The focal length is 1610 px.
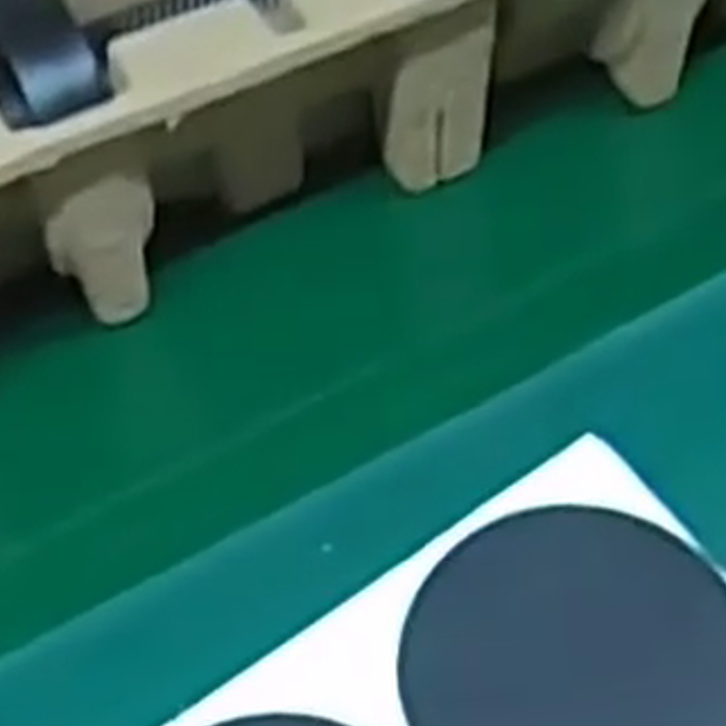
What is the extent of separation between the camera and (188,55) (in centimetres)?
51.3

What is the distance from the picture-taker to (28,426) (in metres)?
0.583

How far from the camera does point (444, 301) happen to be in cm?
64.1

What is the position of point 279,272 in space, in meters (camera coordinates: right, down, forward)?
(-0.032, -0.035, 0.622)

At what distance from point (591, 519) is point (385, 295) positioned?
19.1cm

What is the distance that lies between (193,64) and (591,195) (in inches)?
8.18

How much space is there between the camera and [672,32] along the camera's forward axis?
606 mm

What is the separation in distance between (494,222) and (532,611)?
22.9cm

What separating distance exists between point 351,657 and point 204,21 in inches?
8.24

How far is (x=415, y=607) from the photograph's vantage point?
455 millimetres

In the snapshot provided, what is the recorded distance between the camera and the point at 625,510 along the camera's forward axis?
1.536 ft

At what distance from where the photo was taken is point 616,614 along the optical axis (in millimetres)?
450

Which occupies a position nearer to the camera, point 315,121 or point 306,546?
point 306,546

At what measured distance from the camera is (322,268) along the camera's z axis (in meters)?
0.628

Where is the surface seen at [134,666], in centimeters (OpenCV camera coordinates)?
(-6.7, 9.0, 50.2)

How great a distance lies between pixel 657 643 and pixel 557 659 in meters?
0.028

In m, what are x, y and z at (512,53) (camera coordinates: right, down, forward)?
(0.058, -0.121, 0.621)

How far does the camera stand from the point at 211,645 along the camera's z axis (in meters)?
0.505

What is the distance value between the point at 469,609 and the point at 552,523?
0.036m
